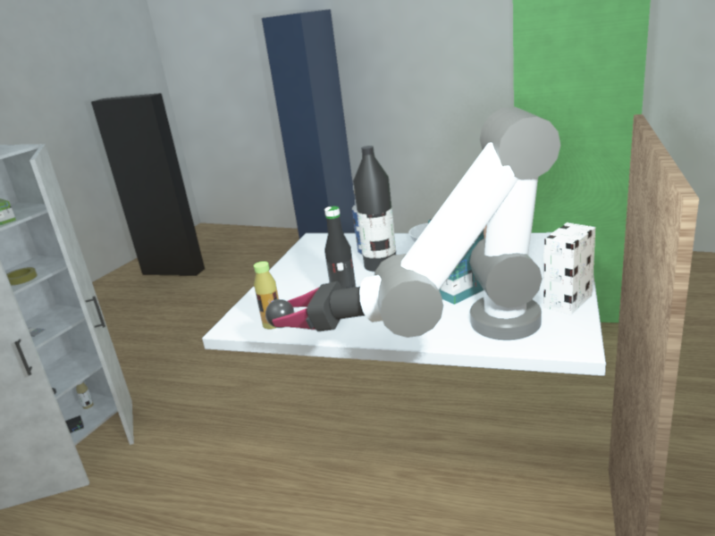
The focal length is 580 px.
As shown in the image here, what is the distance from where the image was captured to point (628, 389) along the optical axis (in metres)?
1.426

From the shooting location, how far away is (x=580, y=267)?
116.8cm

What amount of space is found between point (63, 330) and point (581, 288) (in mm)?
1888

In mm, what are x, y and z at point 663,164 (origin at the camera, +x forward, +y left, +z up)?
(1029, -539, 182)

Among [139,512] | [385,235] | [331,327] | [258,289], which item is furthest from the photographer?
[139,512]

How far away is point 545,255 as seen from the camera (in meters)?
1.174

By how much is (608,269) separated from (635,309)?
1.309 meters

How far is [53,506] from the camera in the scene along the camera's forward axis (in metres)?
2.013

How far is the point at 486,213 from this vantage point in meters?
0.998

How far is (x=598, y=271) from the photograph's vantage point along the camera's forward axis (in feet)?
8.422

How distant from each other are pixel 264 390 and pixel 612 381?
4.628ft

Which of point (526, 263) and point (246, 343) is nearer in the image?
point (526, 263)

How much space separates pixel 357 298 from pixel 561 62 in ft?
5.542

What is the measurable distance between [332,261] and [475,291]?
0.330m

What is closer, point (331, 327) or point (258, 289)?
point (331, 327)

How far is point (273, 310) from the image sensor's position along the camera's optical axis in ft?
3.646

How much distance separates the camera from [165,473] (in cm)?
209.6

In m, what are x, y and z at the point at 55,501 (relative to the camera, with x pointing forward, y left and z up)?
(2.035, 1.050, -0.814)

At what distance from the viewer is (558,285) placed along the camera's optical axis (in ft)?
3.869

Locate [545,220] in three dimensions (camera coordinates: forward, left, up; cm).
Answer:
(253.9, -81.7, 20.8)

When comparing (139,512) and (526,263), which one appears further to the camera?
(139,512)

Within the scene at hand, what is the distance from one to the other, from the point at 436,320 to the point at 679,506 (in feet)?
4.104

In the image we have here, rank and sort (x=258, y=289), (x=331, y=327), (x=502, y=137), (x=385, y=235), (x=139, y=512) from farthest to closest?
(x=139, y=512)
(x=385, y=235)
(x=258, y=289)
(x=331, y=327)
(x=502, y=137)
